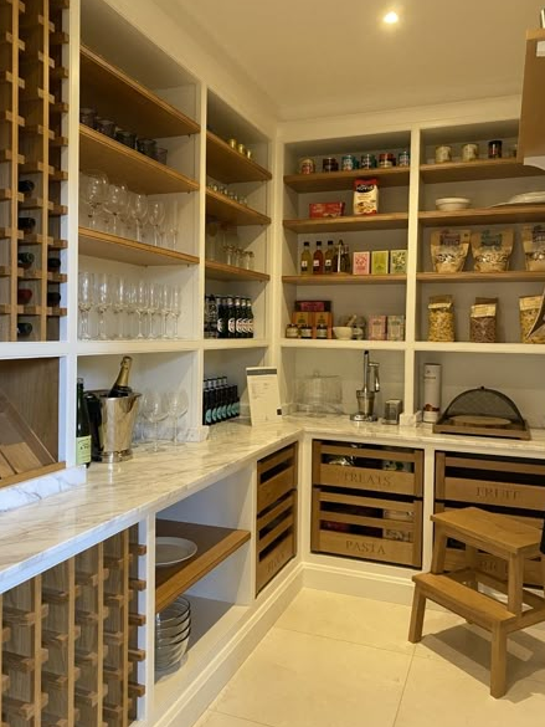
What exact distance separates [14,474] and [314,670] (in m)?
1.47

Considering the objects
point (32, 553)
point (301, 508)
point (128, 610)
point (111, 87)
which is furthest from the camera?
point (301, 508)

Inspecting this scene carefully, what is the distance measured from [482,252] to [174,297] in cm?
172

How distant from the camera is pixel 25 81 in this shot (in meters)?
1.73

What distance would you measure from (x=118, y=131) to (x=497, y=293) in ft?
7.31

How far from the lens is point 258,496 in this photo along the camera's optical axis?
8.64ft

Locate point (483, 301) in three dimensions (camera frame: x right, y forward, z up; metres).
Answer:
(1.19, 3.32, 0.35)

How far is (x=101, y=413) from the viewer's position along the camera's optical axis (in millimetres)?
2214

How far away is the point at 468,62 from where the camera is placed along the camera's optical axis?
2749 mm

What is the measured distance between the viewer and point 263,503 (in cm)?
269

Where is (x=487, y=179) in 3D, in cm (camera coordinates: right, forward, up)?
(123, 336, 105)

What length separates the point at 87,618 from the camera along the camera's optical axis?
157 centimetres

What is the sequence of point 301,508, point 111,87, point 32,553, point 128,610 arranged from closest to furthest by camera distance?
point 32,553 < point 128,610 < point 111,87 < point 301,508

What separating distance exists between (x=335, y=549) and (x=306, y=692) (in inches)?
37.1

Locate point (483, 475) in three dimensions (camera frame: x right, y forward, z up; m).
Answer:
(1.04, 2.89, -0.55)

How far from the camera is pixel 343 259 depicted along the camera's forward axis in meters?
3.48

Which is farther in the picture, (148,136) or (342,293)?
(342,293)

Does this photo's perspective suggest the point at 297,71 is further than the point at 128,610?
Yes

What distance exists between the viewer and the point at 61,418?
6.03 ft

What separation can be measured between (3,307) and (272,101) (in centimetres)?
219

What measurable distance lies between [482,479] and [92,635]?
2.01 metres

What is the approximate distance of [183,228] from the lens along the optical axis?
8.70 ft

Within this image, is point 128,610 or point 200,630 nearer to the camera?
point 128,610
